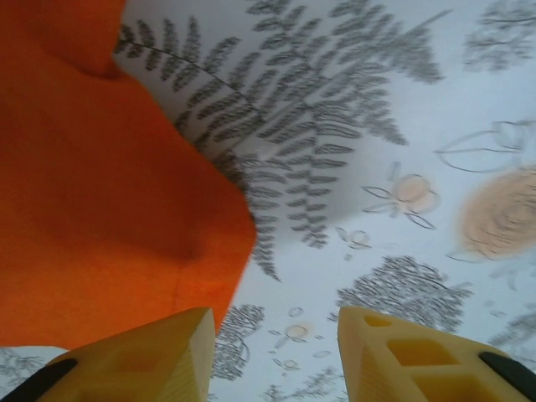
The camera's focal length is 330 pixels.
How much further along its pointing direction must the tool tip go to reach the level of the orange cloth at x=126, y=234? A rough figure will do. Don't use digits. Two centimetres
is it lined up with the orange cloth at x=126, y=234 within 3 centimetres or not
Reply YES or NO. NO
